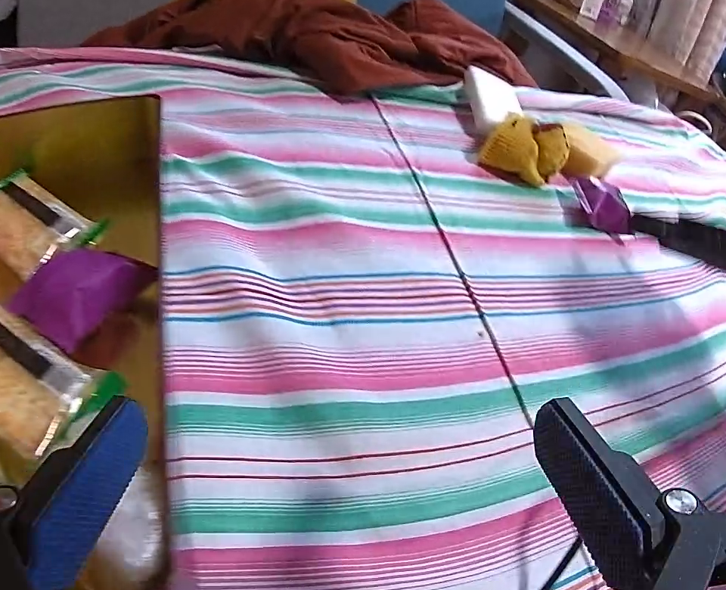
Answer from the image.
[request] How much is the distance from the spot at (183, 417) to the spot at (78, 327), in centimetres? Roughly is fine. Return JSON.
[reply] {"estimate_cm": 6}
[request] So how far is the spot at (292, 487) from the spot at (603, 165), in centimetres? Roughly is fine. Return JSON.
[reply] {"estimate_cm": 39}
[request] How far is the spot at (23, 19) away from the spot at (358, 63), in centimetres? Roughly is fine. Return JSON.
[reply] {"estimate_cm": 87}
